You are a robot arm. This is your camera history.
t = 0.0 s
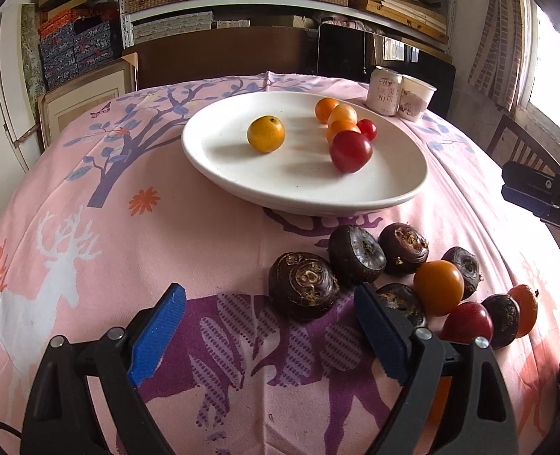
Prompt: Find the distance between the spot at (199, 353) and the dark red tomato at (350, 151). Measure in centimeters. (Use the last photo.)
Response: 19.3

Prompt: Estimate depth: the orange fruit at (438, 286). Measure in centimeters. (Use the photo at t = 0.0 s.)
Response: 11.3

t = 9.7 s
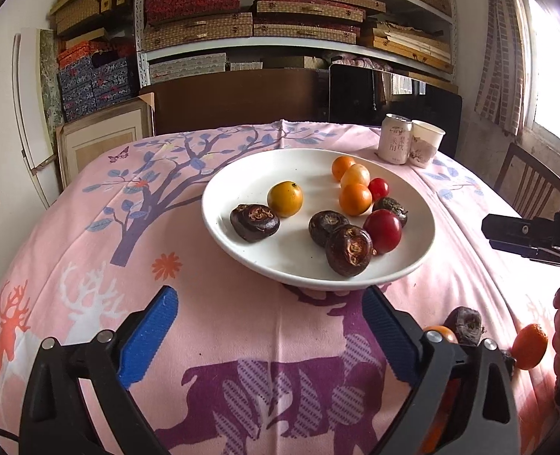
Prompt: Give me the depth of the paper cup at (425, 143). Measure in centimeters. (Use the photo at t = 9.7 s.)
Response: 36.1

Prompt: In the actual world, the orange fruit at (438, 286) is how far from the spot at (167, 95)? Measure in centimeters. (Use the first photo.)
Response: 52.0

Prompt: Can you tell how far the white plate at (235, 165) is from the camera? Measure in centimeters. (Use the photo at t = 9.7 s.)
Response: 29.0

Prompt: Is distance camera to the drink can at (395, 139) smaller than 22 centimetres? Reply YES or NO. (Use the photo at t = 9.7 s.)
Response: NO

